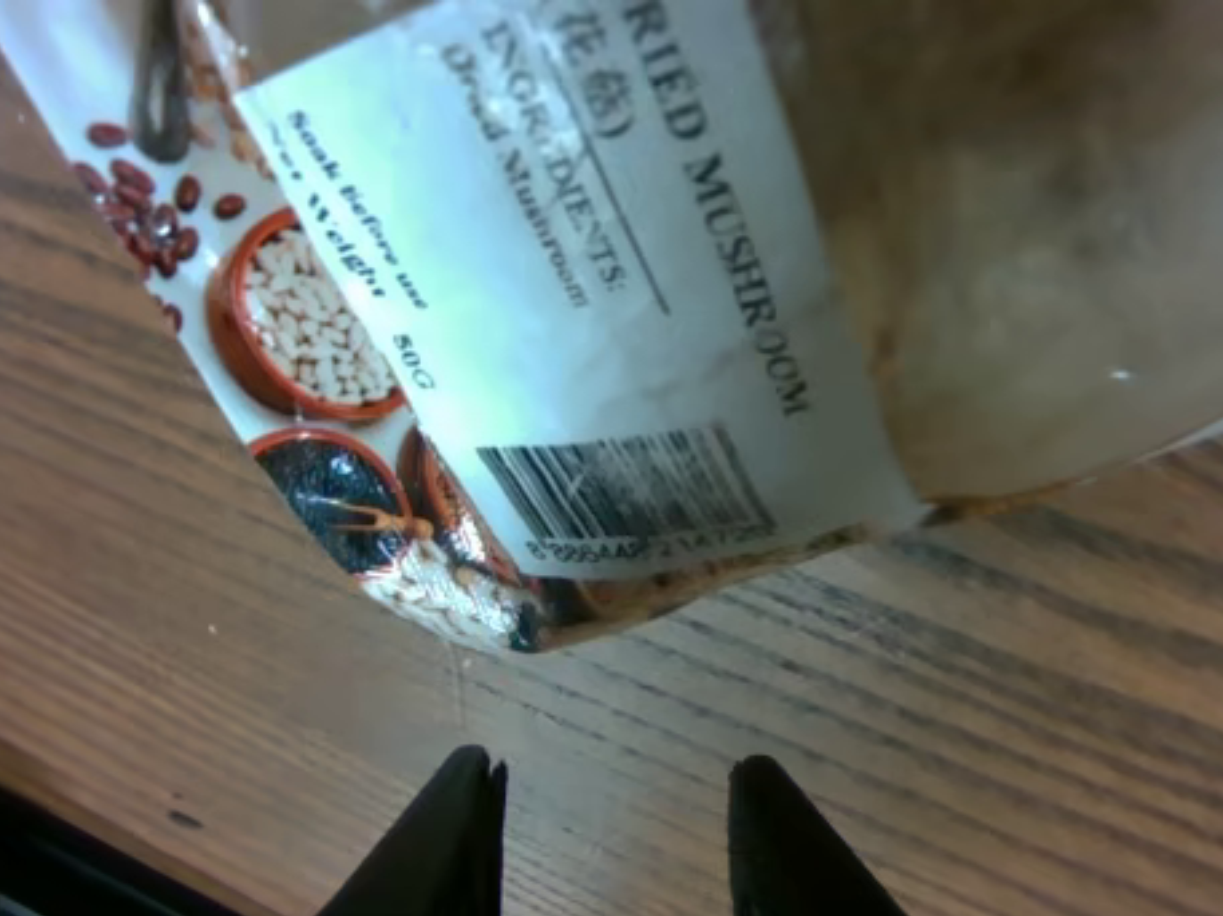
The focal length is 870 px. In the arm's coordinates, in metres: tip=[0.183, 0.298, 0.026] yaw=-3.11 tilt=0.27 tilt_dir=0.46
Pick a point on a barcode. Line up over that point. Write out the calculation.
Barcode: pixel (643, 486)
Where the gripper would land: (700, 602)
Gap right in the picture ~ 0.001 m
Gap up in the picture ~ 0.042 m
Picture right, in the arm's axes = (cos(yaw), sin(yaw)) = (cos(-3.11), sin(-3.11)) = (-1.000, -0.032)
Picture up, in the arm's axes = (-sin(yaw), cos(yaw)) = (0.032, -1.000)
Move = gap right * picture right + gap up * picture up = 0.001 * (-1.000, -0.032) + 0.042 * (0.032, -1.000) = (0.000, -0.042) m
New position = tip + move = (0.183, 0.298) + (0.000, -0.042) = (0.183, 0.256) m
Distance to move = sqrt(0.000**2 + (-0.042)**2) = 0.042 m
Lined up before the move (within 0.02 m)? 0.042 >= 0.02, so no
